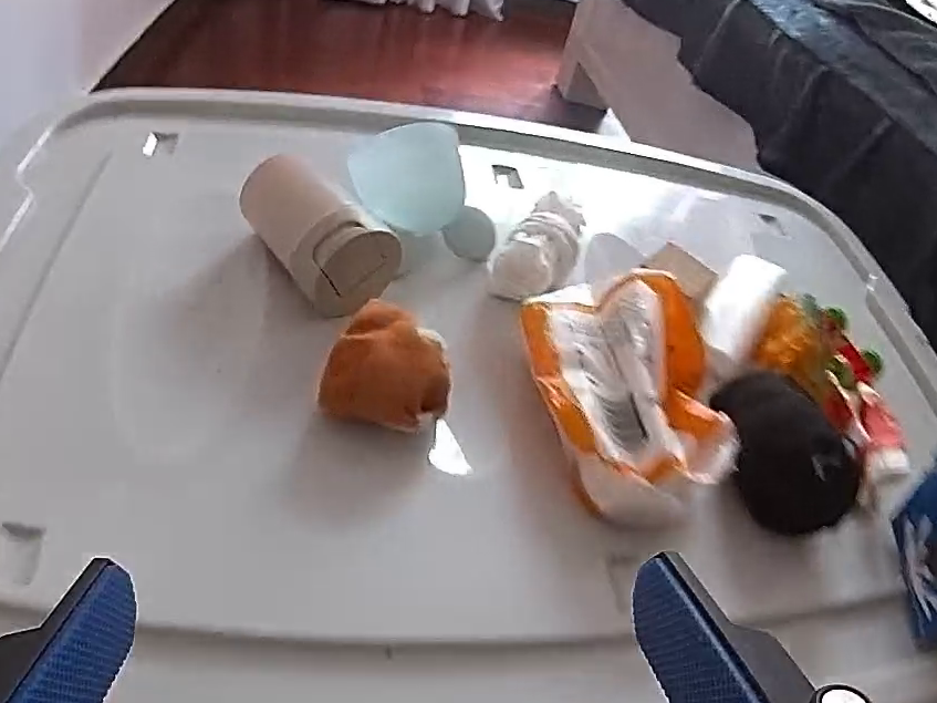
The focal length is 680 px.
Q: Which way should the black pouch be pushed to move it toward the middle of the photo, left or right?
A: Left
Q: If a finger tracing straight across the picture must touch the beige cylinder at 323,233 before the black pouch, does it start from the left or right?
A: Left
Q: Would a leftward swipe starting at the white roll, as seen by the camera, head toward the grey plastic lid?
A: Yes
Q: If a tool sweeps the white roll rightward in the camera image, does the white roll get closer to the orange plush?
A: No
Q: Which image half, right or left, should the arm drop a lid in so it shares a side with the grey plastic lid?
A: Left
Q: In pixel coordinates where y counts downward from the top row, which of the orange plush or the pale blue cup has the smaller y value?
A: The pale blue cup
